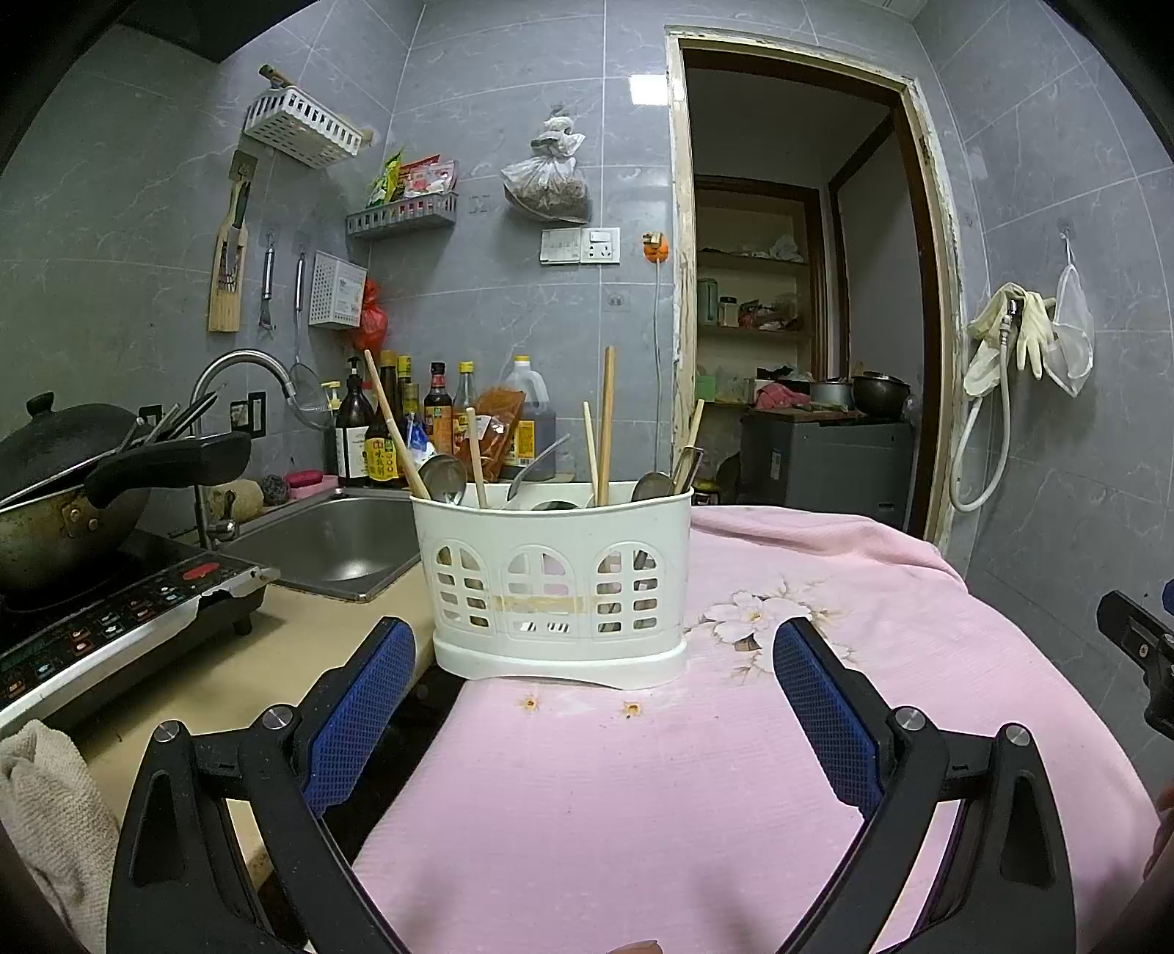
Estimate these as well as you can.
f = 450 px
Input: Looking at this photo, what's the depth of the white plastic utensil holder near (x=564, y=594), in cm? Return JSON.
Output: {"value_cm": 26.7}
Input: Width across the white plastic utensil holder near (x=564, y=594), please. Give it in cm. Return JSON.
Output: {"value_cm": 17.2}
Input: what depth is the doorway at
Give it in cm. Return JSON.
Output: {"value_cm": 200.3}
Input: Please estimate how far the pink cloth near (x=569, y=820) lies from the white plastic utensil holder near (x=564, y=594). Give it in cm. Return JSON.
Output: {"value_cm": 13.3}
